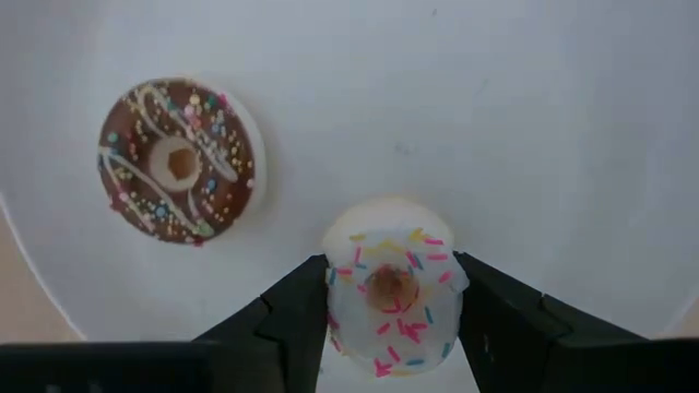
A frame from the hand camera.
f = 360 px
Operator: For the shortest reach from an image edge to the tiny brown donut at x=180, y=159, should the arm enter from the right or left edge?
A: left B: right
Robot: A: left
Operator: If the tiny white sprinkled donut at x=390, y=286 is nudged a bit to the right in the camera view, does the horizontal gap between it and the tiny brown donut at x=180, y=159 shrink?
A: no B: yes
Robot: A: no
